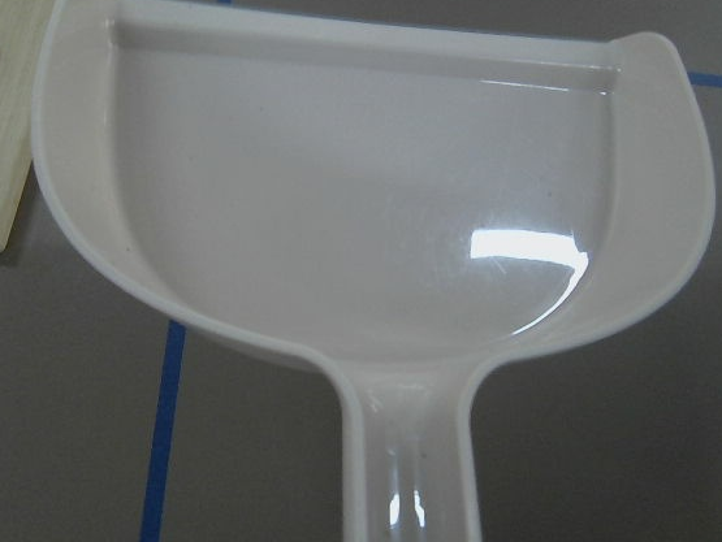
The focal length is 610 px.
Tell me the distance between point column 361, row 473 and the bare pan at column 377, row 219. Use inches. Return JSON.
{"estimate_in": 4.4}
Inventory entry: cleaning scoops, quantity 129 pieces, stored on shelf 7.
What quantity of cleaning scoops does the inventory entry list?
129 pieces
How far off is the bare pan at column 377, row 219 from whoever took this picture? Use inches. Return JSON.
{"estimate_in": 8.7}
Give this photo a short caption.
Empty pale dustpan, close up
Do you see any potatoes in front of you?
No, there are no potatoes in view.
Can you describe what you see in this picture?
A glossy, pale plastic dustpan-like scoop with a handle is seen from above over a dark grey surface marked with blue lines, with part of a light wooden-looking object at the left edge.
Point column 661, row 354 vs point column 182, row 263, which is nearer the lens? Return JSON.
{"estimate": "point column 182, row 263"}
